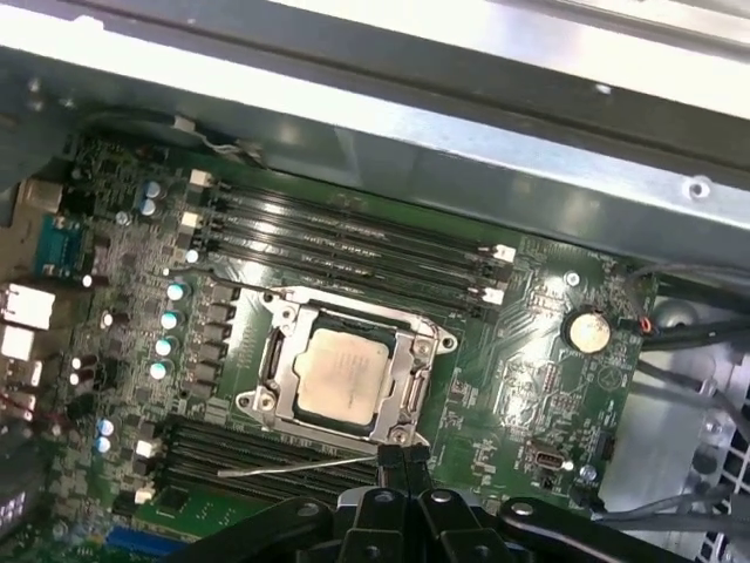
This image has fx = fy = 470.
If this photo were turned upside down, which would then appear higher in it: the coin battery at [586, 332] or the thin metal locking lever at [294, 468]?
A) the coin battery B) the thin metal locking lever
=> B) the thin metal locking lever
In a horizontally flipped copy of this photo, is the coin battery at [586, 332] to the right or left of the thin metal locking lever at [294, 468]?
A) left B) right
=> A) left
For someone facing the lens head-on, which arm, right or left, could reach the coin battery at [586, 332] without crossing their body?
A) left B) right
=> A) left
